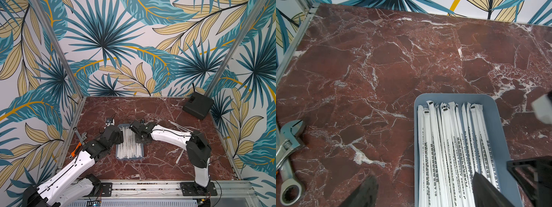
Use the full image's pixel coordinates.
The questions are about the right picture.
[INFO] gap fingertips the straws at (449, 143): 181mm
